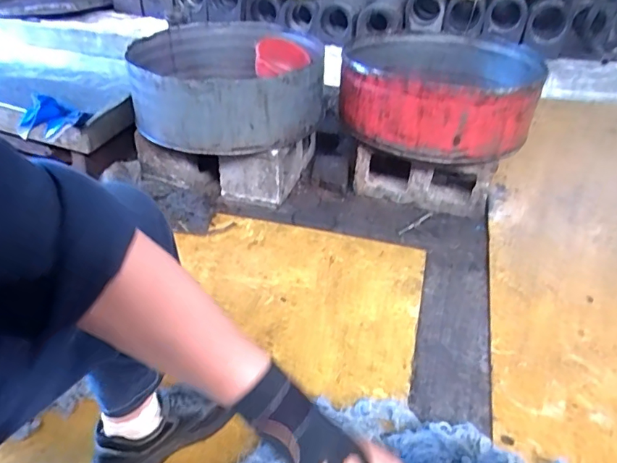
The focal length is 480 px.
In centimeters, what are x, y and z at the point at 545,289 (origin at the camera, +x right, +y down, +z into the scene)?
(54.9, 13.5, 111.2)

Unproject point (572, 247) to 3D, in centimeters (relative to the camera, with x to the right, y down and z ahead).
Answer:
(68.5, 4.0, 124.6)

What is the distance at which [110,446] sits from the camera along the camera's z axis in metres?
0.71

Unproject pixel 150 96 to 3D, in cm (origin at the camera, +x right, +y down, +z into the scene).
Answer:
(-41.1, -35.2, 125.2)

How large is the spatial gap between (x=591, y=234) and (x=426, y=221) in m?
0.44

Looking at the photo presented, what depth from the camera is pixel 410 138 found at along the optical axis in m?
1.22

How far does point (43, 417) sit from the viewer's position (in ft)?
2.69

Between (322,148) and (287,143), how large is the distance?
0.46 m

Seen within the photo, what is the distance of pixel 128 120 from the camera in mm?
1440

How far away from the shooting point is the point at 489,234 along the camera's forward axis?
126.7cm

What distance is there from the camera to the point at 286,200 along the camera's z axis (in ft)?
4.64

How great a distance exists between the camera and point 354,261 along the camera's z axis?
1.20 m

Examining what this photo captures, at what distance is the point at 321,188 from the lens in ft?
4.81

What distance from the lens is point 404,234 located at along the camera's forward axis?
1.29 meters

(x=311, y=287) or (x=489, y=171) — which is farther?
(x=489, y=171)

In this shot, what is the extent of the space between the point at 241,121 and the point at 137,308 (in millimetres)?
951

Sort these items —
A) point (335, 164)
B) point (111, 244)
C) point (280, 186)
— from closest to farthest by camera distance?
1. point (111, 244)
2. point (280, 186)
3. point (335, 164)

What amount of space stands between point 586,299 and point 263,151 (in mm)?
861

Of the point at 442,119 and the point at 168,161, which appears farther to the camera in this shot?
the point at 168,161

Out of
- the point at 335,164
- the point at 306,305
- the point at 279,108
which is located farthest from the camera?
the point at 335,164

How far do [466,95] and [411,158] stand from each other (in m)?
0.20

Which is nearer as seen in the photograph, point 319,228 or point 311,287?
point 311,287

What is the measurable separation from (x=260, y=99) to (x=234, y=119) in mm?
81
